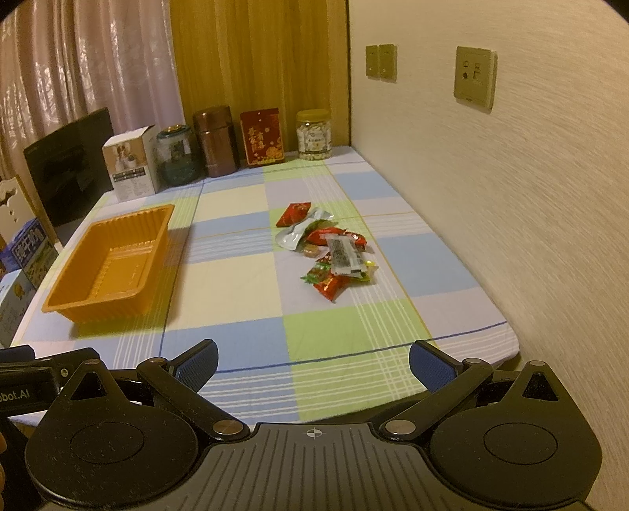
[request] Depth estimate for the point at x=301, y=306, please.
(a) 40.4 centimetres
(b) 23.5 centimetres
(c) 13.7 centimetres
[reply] a
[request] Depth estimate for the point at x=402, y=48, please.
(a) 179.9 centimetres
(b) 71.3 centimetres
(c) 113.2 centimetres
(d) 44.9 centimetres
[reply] d
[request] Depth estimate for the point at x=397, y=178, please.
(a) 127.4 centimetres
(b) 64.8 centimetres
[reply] b
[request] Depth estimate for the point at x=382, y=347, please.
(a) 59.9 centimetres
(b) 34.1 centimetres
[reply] b
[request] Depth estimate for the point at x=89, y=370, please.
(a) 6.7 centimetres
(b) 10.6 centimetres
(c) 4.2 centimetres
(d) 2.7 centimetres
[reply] a
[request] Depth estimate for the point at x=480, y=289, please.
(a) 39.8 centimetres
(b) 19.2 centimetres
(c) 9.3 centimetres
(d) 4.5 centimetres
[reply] a
